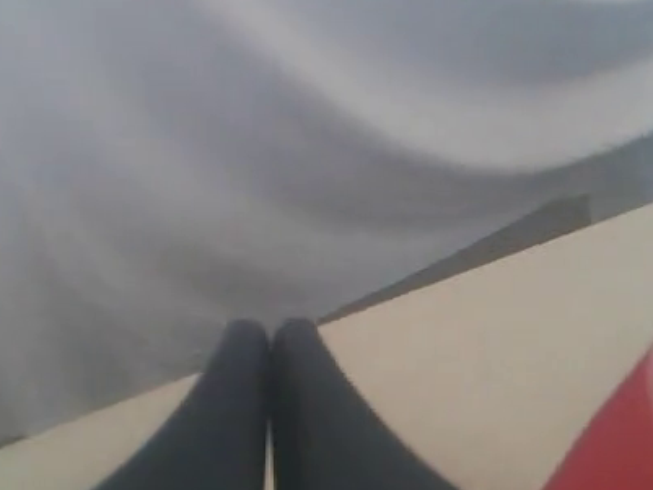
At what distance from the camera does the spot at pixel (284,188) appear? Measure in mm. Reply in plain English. About 1219 millimeters.
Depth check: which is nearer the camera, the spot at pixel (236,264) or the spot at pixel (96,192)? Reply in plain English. The spot at pixel (96,192), by the look of it.
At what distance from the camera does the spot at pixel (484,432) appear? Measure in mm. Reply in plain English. About 645 millimeters from the camera.
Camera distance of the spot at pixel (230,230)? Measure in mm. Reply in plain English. It's 1204 millimeters away.
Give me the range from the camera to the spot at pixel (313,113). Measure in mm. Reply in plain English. Approximately 1178 millimeters.
